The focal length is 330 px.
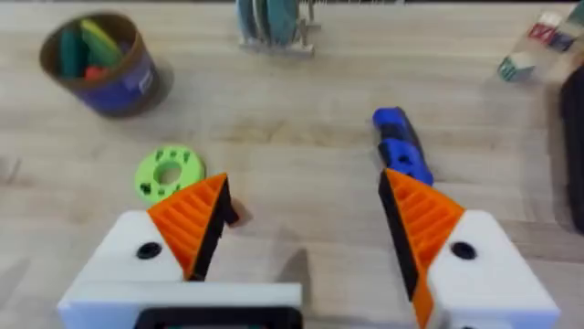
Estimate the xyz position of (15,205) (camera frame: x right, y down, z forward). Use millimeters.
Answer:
(-384, 62, 456)

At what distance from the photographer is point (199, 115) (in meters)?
0.513

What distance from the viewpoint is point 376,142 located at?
47.3cm

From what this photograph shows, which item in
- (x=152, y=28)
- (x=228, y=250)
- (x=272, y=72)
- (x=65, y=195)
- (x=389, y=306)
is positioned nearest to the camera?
(x=389, y=306)

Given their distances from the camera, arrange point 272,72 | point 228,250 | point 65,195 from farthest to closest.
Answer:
point 272,72 → point 65,195 → point 228,250

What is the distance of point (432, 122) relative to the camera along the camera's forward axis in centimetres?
48.4

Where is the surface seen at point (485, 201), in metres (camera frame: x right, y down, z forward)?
(0.241, 0.053, 0.424)

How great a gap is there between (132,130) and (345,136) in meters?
0.320

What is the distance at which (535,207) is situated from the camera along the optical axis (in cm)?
41.6

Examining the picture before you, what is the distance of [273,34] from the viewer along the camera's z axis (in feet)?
1.726

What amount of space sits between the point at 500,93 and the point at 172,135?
1.624ft

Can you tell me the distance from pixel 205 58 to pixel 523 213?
0.524 m

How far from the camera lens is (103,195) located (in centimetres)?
45.6

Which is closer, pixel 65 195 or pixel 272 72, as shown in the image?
pixel 65 195

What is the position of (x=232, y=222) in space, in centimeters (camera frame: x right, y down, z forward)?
(-8.1, 7.9, 42.3)

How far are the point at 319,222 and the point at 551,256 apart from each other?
27.2 centimetres

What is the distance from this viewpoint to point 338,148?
47.2 cm

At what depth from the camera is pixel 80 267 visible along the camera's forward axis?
0.411m

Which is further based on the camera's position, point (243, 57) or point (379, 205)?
point (243, 57)

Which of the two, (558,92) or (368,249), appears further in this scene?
(558,92)

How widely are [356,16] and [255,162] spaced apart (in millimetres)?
337

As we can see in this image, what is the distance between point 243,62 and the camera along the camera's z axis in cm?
56.2

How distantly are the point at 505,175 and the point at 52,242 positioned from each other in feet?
1.946
